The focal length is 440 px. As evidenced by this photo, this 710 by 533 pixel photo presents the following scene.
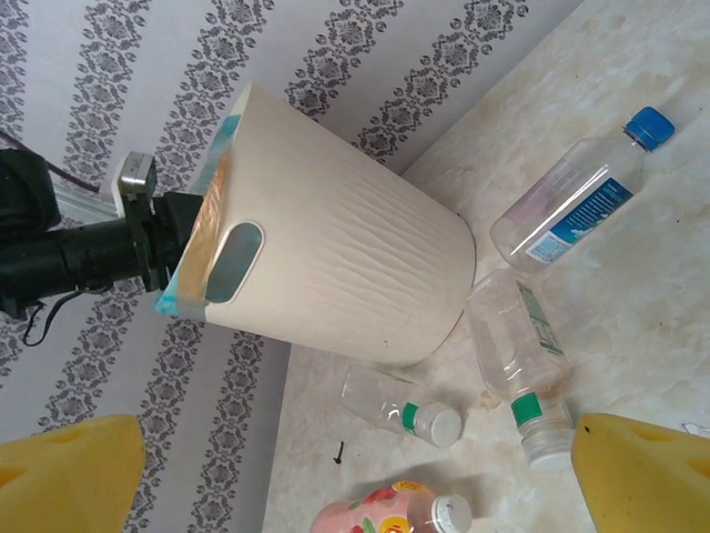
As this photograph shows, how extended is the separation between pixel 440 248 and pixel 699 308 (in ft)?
0.784

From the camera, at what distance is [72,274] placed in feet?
1.237

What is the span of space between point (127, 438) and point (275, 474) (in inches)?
29.04

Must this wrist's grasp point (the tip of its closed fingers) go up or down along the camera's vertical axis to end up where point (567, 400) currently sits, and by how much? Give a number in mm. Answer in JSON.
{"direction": "down", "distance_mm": 69}

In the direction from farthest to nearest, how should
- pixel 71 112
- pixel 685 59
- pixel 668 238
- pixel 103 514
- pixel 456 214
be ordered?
pixel 71 112 → pixel 456 214 → pixel 685 59 → pixel 668 238 → pixel 103 514

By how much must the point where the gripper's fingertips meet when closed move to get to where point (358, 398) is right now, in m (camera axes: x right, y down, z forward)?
(0.003, 0.112, 0.414)

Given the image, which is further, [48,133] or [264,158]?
[48,133]

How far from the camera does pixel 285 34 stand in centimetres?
58.4

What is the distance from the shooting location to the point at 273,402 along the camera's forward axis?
0.904m

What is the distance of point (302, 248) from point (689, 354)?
11.87 inches

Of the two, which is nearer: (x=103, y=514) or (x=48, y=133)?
(x=103, y=514)

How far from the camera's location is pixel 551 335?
1.178 feet

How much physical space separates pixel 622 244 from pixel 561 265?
57 millimetres

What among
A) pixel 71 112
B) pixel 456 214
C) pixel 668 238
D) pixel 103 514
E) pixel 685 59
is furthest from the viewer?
pixel 71 112

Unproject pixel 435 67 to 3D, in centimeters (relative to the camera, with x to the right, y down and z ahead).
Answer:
(11.2, -28.5, 60.8)

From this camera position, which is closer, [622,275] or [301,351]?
[622,275]

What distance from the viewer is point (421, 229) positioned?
1.542ft

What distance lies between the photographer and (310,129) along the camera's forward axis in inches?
16.86

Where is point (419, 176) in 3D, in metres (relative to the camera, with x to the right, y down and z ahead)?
(0.103, -0.152, 0.700)

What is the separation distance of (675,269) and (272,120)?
0.347 meters

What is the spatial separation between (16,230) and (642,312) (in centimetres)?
51.3

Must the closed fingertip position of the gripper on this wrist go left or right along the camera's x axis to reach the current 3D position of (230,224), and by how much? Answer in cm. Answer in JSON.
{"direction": "left", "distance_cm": 10.4}

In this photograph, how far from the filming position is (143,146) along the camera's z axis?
74.5 cm

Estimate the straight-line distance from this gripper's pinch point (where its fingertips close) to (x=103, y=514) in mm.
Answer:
50

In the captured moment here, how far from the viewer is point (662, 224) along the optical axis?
336mm

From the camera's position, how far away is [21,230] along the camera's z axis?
14.66 inches

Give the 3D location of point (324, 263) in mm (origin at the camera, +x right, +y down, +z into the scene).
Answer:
(-29, -7, 410)
